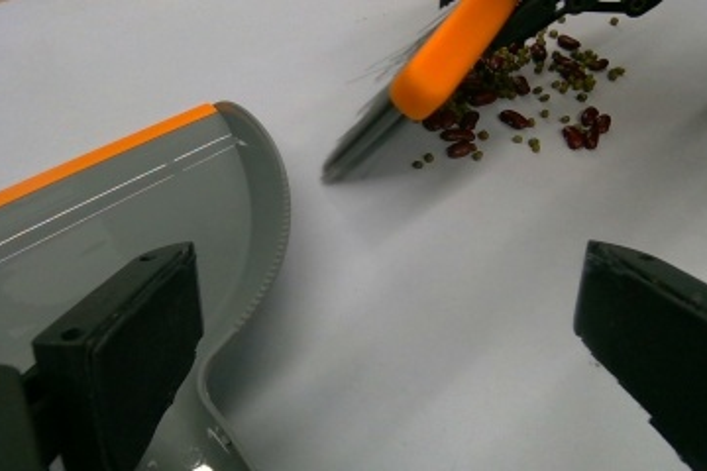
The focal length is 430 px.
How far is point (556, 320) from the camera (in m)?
0.17
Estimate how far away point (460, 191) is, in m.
0.21
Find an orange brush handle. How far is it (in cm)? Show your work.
Position in the image: (425, 83)
Endpoints: (432, 34), (471, 67)
Apparent span = √((471 − 432)² + (67 − 34)²) = 51 px
True span ≈ 2.0 cm
Distance from the camera = focal length × true span ÷ apparent span = 430 × 2.0 ÷ 51 = 16.9 cm
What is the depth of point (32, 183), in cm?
20.5
